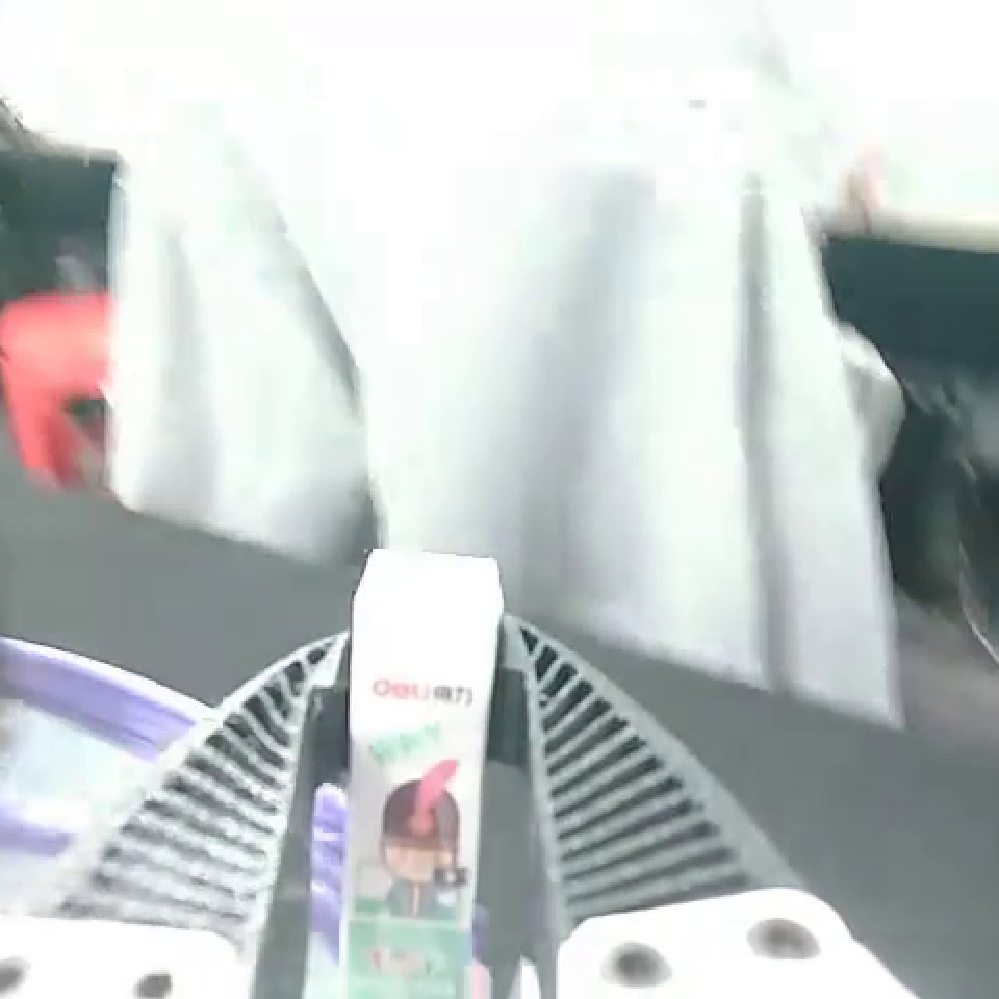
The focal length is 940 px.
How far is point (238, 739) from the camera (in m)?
0.104
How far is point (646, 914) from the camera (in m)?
0.080
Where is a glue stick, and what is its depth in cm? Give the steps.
Position in the image: (423, 769)
Edge pixels: (350, 772), (480, 783)
Size in the image = sqrt((480 - 350)**2 + (783 - 772)**2) = 130 px
Physical size ~ 1.7 cm
Depth = focal length * physical size / size in the image = 940 * 1.7 / 130 = 12.3 cm
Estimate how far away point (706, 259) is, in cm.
51.0
